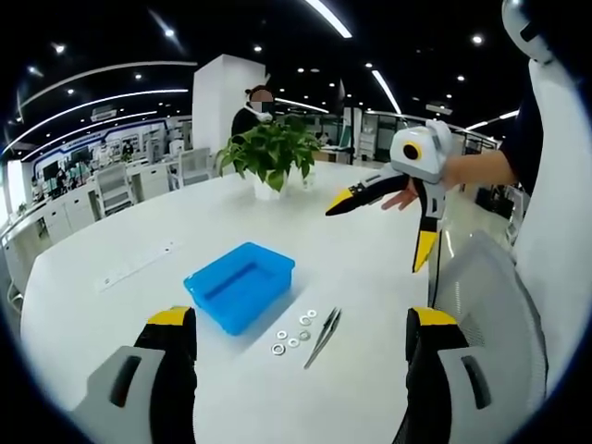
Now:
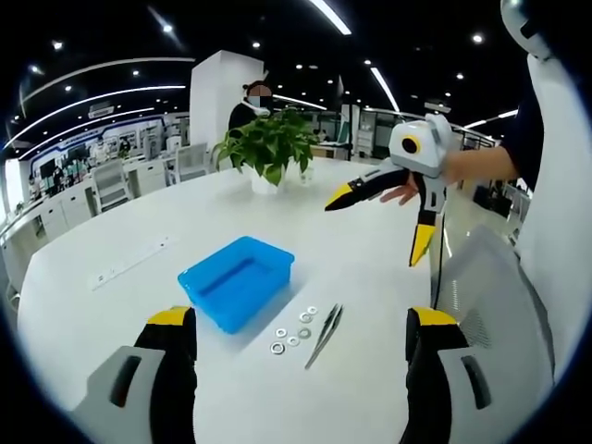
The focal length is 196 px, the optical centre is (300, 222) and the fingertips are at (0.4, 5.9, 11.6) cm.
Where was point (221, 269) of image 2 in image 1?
[225, 274]
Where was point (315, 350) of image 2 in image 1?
[314, 352]
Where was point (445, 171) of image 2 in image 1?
[445, 177]
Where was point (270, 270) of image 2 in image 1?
[272, 275]
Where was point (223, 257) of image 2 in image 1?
[227, 262]
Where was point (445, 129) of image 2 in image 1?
[445, 136]
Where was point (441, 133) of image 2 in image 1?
[442, 140]
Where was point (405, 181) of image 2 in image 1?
[405, 186]
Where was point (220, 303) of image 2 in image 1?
[224, 307]
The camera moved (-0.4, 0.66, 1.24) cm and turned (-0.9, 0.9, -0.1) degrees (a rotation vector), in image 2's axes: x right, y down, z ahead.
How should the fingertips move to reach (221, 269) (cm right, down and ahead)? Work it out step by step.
In image 1: (225, 274)
Lens distortion: small
Without the rotation = (225, 274) rotated by (0.9, -0.9, 0.1) degrees = (222, 271)
Parallax in y = 271 − 269 = 2 px, too small to triangulate
Estimated depth ≈ 33.2 cm
Right of the camera ≈ -14.4 cm
Down from the camera ≈ 8.7 cm
From the fingertips = (right, down, depth) − fingertips = (-14.4, 8.7, 33.2) − (0.4, 5.9, 11.6) = (-14.8, 2.8, 21.6) cm
Would closing now pinch that exact spot? no
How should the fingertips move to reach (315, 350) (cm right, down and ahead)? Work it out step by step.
In image 1: (314, 352)
Lens distortion: too large to triangulate
Estimated depth ≈ 21.8 cm
Right of the camera ≈ 2.0 cm
Down from the camera ≈ 17.0 cm
From the fingertips = (right, down, depth) − fingertips = (2.0, 17.0, 21.8) − (0.4, 5.9, 11.6) = (1.6, 11.1, 10.2) cm
Would closing now pinch that exact spot? no
